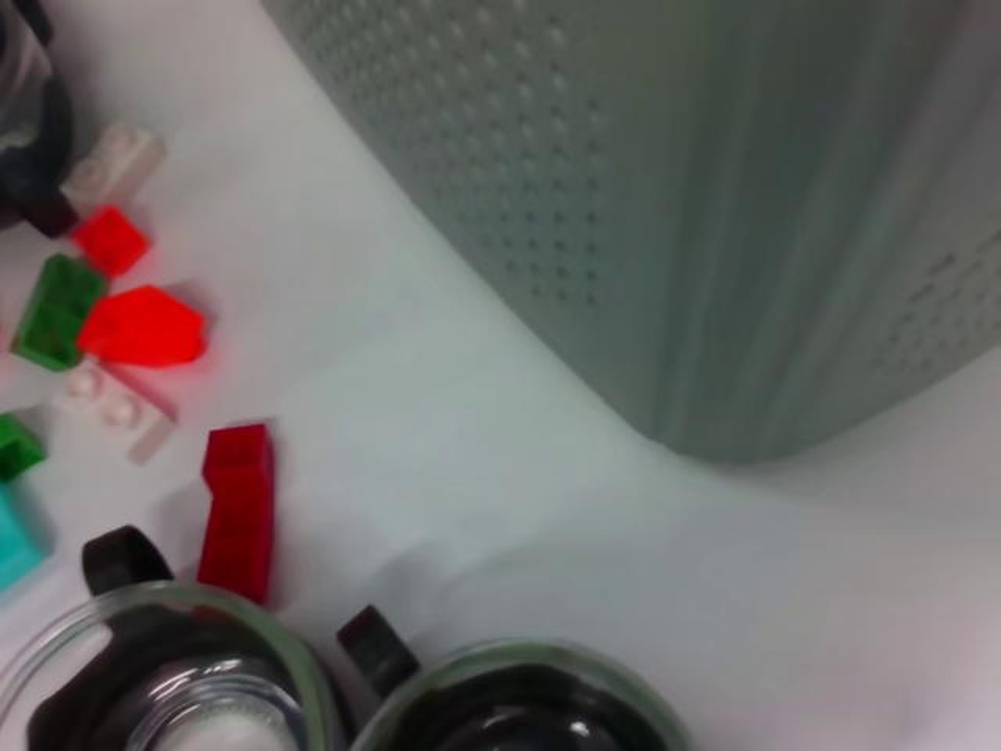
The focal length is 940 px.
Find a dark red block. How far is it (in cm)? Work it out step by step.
Position in the image: (238, 509)
Endpoints: (209, 511), (273, 514)
Apparent size = √((273 − 209)² + (514 − 511)²) = 64 px
True size ≈ 1.7 cm
Depth = focal length × true size / apparent size = 940 × 1.7 / 64 = 25.0 cm
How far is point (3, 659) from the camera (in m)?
0.25
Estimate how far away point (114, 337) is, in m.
0.28
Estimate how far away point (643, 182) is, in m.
0.16
